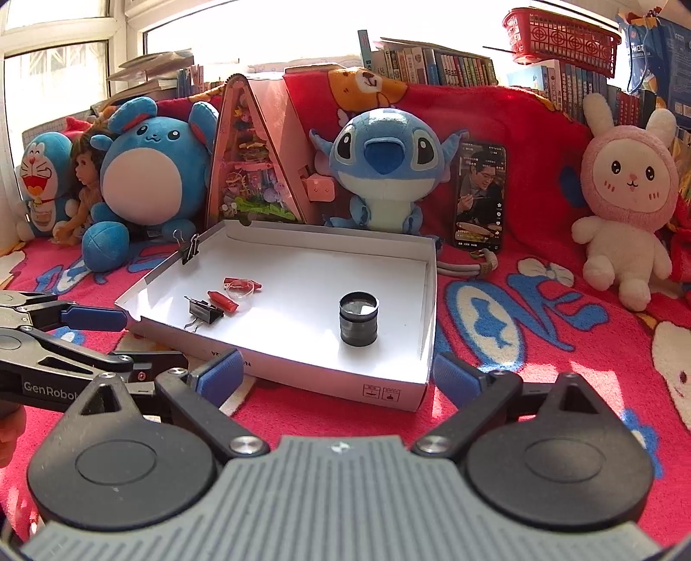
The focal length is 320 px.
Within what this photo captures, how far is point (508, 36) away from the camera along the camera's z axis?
422 mm

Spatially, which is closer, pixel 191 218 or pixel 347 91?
pixel 347 91

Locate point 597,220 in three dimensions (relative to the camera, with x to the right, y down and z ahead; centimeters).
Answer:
(37.3, -7.9, 35.5)

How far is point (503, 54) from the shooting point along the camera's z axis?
428mm

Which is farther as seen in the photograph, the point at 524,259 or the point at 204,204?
the point at 204,204

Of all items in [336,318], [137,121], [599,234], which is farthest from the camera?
[137,121]

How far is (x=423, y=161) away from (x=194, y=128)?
13.50 inches

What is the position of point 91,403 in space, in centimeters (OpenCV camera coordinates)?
(-6.5, 3.4, 6.0)

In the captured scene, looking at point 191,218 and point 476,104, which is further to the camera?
point 191,218

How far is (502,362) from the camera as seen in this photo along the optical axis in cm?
25.6

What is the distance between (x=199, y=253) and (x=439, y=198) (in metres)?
0.348

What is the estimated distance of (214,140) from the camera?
397 millimetres

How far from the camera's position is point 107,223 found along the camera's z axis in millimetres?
377

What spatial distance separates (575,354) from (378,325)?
207 millimetres

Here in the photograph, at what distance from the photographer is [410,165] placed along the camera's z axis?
36.0 centimetres

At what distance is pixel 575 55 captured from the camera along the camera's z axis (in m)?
0.326

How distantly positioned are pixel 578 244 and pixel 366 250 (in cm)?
33.0

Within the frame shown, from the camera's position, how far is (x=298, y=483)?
0.046 metres

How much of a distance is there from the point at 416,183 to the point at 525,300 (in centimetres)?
19.3

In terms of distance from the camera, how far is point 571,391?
70mm

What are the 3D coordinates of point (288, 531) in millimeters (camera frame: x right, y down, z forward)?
(-8, 37, 35)

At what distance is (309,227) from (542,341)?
12.36 inches

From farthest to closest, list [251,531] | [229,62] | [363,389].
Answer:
[229,62] → [363,389] → [251,531]
